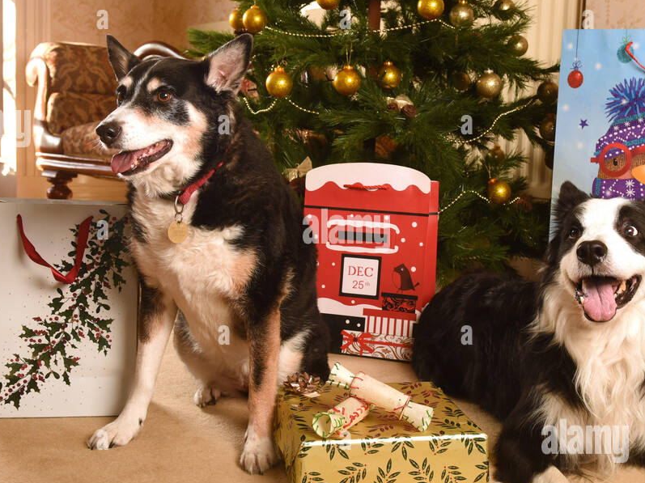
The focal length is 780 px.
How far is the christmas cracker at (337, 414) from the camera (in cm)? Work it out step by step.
Edges: (314, 431), (367, 403)
True size ≈ 12.9 cm
Size in pixels = √((367 − 314)² + (431 − 403)²) = 60 px
Depth = focal length × true size / size in pixels = 780 × 12.9 / 60 = 167.7 cm
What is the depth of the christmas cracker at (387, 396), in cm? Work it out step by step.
Edges: (330, 371), (430, 421)
True size ≈ 25.2 cm
Size in pixels = √((430 − 330)² + (421 − 371)²) = 112 px
Depth = focal length × true size / size in pixels = 780 × 25.2 / 112 = 175.5 cm
